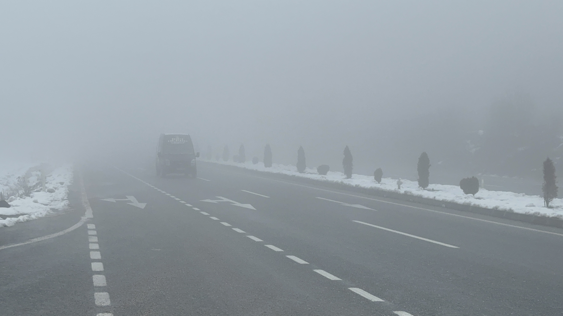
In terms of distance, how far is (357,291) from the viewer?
5.83m

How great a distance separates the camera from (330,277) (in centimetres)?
654

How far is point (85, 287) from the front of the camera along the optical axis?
6.02 m

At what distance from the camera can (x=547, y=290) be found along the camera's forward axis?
231 inches

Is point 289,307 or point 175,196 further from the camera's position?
point 175,196

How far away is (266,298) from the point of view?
552 cm

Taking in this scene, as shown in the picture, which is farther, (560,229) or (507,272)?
(560,229)

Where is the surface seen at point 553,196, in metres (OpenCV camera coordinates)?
(8.22, 1.16, 14.73)

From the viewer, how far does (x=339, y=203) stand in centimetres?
1667

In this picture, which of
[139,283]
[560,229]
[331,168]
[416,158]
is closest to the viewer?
[139,283]

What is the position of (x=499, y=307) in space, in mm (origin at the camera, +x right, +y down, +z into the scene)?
(2321, 1595, 5188)

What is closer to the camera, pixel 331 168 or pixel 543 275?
pixel 543 275

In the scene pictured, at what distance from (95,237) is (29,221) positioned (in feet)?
11.4

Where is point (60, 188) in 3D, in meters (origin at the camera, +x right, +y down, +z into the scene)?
(-9.68, 1.34, 21.39)

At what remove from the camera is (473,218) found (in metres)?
13.1

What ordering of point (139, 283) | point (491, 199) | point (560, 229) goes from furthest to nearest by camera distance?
point (491, 199) → point (560, 229) → point (139, 283)

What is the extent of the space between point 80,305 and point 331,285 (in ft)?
9.53

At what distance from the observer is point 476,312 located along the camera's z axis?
16.4ft

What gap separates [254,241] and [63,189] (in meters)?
14.3

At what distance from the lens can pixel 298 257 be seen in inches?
312

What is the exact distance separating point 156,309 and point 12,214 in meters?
9.80

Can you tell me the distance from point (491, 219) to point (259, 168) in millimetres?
27300

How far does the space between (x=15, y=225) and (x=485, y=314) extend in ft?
35.2
